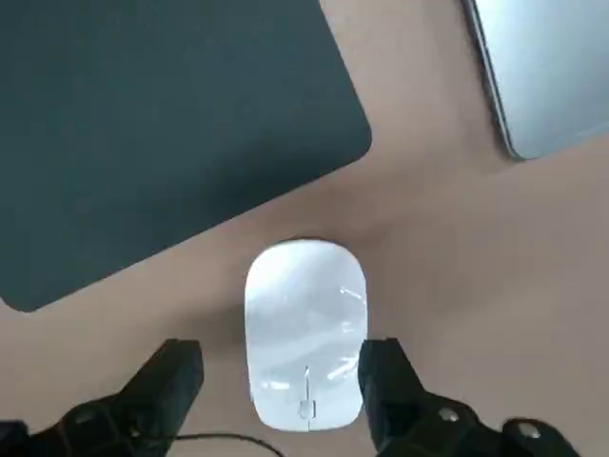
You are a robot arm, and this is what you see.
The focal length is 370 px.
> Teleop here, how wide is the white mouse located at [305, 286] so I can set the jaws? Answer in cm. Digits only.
6
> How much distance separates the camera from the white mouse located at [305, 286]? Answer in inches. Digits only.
7
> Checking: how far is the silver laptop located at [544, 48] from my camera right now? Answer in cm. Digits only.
15
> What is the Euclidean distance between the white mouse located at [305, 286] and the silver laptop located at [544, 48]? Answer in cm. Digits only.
14
